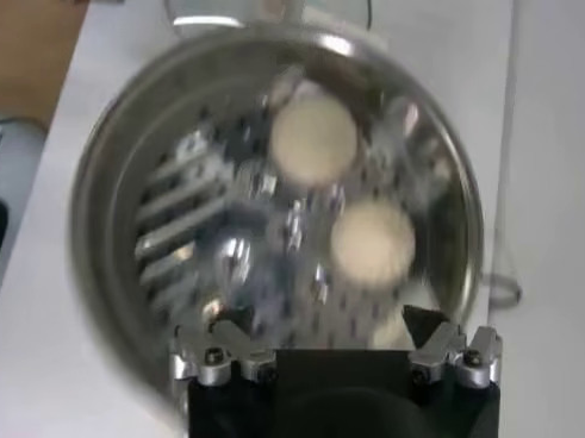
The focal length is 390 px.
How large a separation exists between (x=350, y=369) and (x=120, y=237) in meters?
0.219

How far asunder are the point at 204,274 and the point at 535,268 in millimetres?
473

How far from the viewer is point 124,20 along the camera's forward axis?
0.493 m

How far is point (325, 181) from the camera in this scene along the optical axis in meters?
0.336

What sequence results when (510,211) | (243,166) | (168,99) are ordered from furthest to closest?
1. (510,211)
2. (243,166)
3. (168,99)

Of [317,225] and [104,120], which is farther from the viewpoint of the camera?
[317,225]

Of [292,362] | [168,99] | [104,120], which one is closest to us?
[292,362]

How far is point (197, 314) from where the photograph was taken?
12.44 inches

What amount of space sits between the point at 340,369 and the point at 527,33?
0.668 m

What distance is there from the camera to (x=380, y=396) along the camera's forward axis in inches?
5.26

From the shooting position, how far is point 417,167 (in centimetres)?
32.5

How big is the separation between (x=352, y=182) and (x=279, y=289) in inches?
4.50

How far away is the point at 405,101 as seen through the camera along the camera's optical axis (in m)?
0.304

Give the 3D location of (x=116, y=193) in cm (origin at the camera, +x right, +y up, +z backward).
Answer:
(-13.0, 1.9, -29.4)

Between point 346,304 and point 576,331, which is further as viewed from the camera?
point 576,331

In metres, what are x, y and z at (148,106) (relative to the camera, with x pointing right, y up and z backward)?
(-0.105, 0.082, -0.290)

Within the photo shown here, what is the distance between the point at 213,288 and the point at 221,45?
0.187m

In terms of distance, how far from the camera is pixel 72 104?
0.469m

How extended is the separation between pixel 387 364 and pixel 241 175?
0.741 ft

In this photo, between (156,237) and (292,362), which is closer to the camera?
(292,362)

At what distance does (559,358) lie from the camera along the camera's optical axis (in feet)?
1.727

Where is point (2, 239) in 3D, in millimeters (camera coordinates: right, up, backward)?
(-636, -46, -883)

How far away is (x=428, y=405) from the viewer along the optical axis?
0.133 metres
